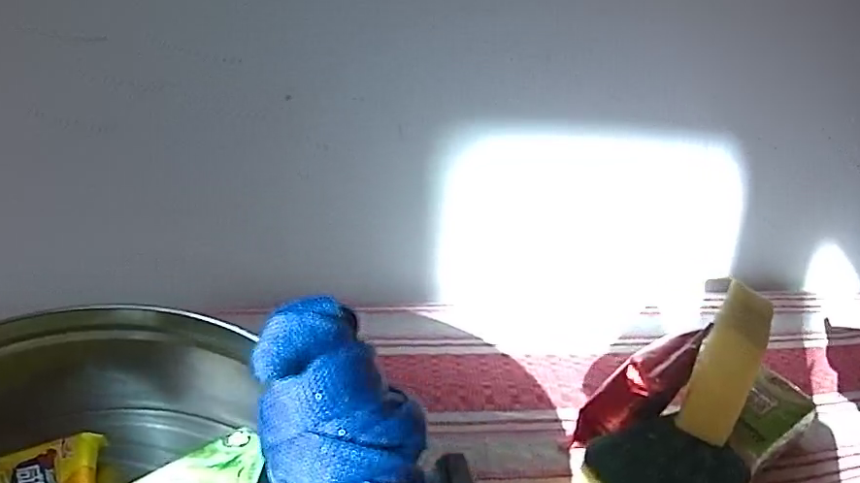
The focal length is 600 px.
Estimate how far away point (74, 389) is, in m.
0.271
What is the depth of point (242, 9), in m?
0.303
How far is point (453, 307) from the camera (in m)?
0.388
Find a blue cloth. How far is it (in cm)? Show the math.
Pixel: (341, 435)
Endpoints: (264, 465), (425, 431)
Apparent size = √((425 - 264)² + (465 - 431)²) = 165 px
Physical size ≈ 3.0 cm
Depth = focal length × physical size / apparent size = 600 × 3.0 / 165 = 10.9 cm
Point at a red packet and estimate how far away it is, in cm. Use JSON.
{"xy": [653, 374], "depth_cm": 22.9}
